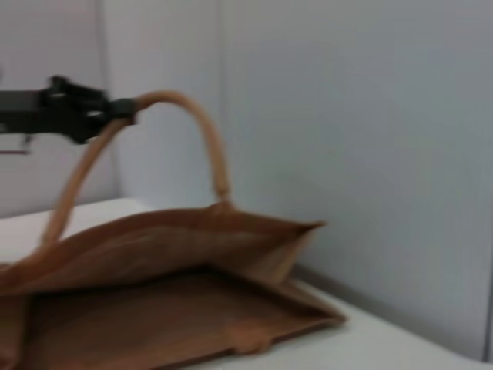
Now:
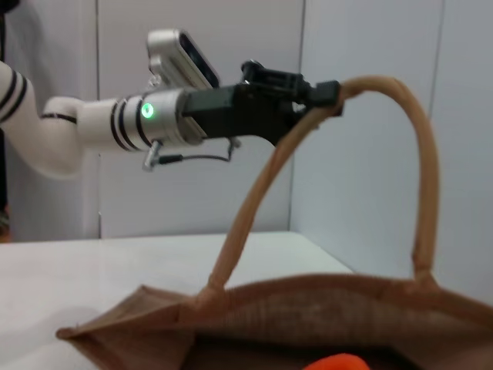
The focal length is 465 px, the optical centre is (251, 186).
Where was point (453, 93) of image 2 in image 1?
[243, 38]
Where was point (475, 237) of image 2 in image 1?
[275, 161]
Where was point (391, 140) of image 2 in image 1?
[201, 89]
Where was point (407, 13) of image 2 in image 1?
out of view
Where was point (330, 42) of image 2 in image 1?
out of view
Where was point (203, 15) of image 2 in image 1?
out of view
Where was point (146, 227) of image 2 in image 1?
out of view
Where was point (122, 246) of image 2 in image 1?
out of view
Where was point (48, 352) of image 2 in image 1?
out of view
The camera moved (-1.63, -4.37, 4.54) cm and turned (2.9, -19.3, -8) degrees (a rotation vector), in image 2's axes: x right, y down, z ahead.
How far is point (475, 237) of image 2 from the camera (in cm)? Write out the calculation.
Same point in image 1: (275, 161)
Lens distortion: small
With the camera's turn undone = (275, 161) rotated by (-2.9, 19.3, 8) degrees = (443, 199)
Disparity in y = 199 - 237 = -38 px
Pixels from centre = 199 - 186 = 13 px
Depth = (focal length · move down - pixels from centre · move ahead) / disparity = (465 · (-4.37) - 13 · 4.54) / (-38) = (-2032.05 - 59.02) / (-38) = -2091.07 / (-38) = 55.0 cm
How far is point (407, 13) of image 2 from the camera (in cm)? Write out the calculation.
Same point in image 1: out of view, so can't triangulate
Estimated depth ≈ 64.1 cm
